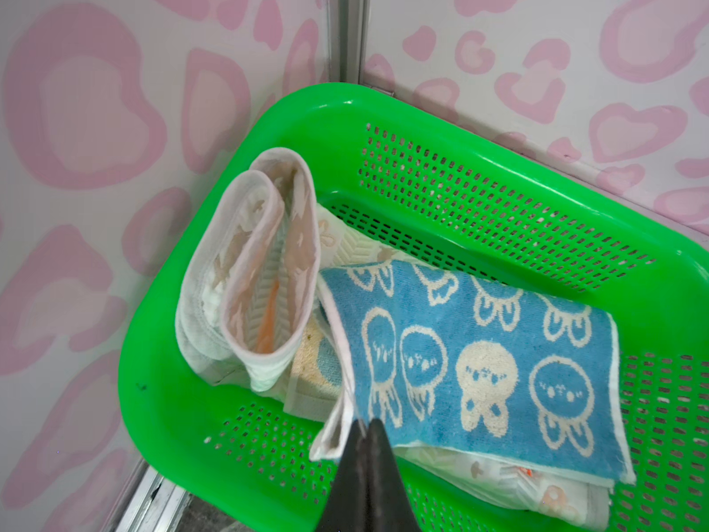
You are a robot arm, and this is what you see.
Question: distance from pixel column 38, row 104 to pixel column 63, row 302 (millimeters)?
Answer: 90 mm

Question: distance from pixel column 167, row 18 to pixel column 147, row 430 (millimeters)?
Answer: 199 mm

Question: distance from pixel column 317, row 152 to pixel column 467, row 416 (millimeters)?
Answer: 236 mm

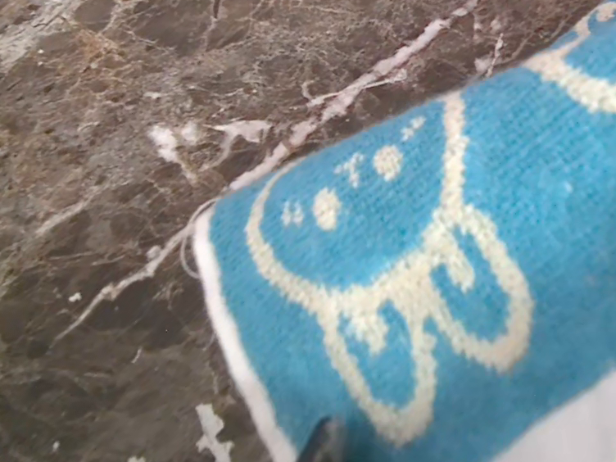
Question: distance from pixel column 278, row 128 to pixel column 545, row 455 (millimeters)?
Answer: 157 mm

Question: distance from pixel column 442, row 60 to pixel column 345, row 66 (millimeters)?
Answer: 39 mm

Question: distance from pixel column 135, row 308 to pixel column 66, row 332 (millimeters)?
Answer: 21 mm

